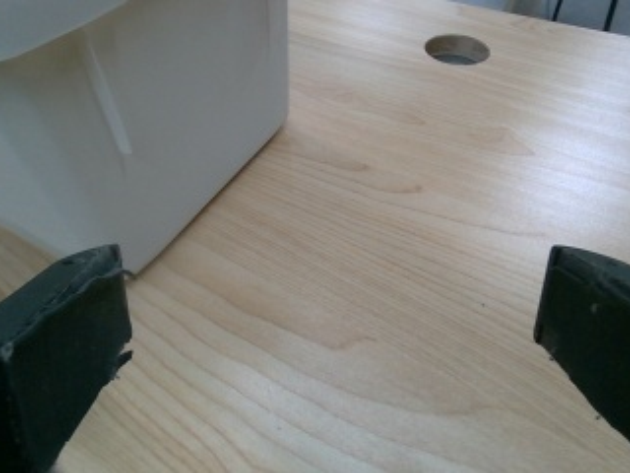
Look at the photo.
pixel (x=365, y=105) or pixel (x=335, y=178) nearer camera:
Pixel (x=335, y=178)
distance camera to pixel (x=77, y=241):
17.4 cm
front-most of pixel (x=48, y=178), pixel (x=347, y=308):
Pixel (x=48, y=178)
